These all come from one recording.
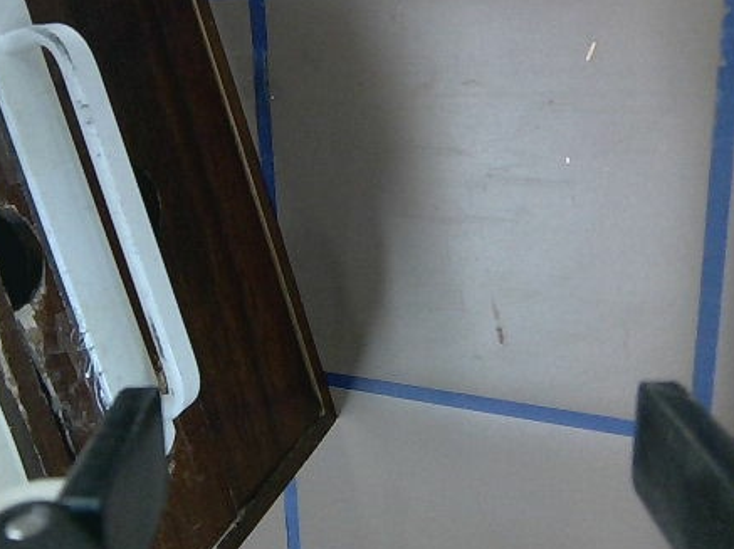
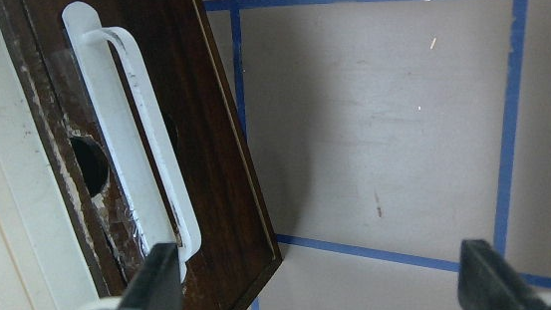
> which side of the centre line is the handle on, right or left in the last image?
Left.
